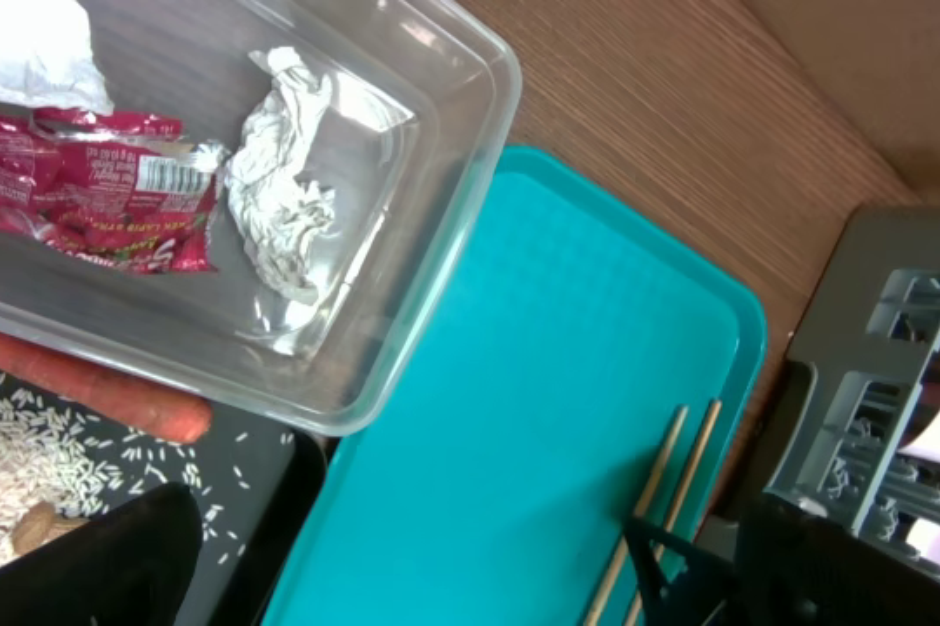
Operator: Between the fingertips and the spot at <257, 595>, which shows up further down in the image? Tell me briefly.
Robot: The spot at <257, 595> is further down in the image.
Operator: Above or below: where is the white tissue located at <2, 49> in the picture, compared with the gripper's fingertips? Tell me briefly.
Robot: The white tissue located at <2, 49> appears above the gripper's fingertips in the picture.
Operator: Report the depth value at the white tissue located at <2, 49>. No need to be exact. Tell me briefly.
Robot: Somewhere near 23 cm.
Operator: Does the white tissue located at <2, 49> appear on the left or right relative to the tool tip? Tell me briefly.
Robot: The white tissue located at <2, 49>? left.
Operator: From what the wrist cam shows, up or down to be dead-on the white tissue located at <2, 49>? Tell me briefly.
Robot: Needs to go up.
